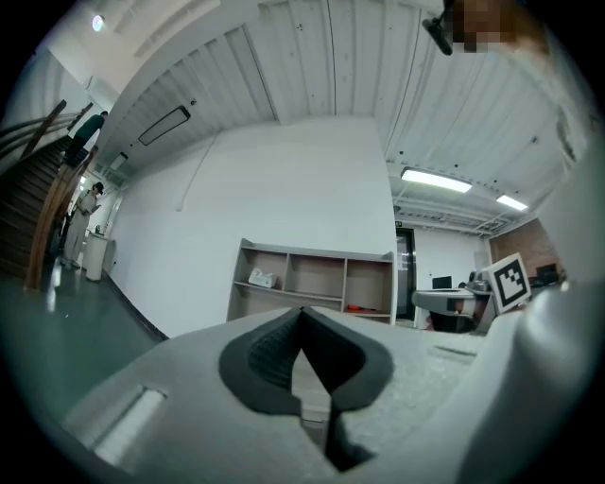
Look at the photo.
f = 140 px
Query: The pack located at 262,279 or pixel 412,183: which one is nearer the camera?
Result: The pack located at 262,279.
Query: Tell me how far into the scene pixel 419,187 sits, measured from the camera. Measure in feet.
Result: 6.9 ft.
Query: What depth does the camera see pixel 417,203 at (feet)?
Result: 7.9 ft.
Query: Which has more distance from the camera: pixel 365,227 or pixel 257,139?
Result: Pixel 257,139.
Query: What's the camera's distance to pixel 415,165 (feet)?
Result: 5.7 ft.
